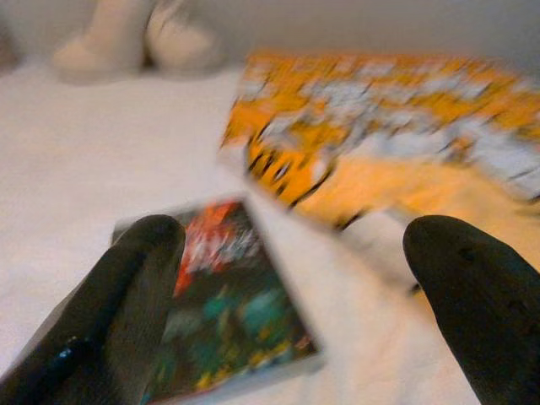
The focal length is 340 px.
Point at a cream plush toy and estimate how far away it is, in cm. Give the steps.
Position in the image: (128, 31)
Opposite edges: (68, 42), (209, 31)
Size in the image = √((209 − 68)² + (42 − 31)²) = 141 px
Physical size ≈ 38.4 cm
Distance = focal length × physical size / size in the image = 340 × 38.4 / 141 = 92.6 cm
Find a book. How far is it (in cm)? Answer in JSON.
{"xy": [237, 329], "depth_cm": 23.3}
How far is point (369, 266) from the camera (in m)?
0.292
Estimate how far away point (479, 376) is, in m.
0.073
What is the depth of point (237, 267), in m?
0.283
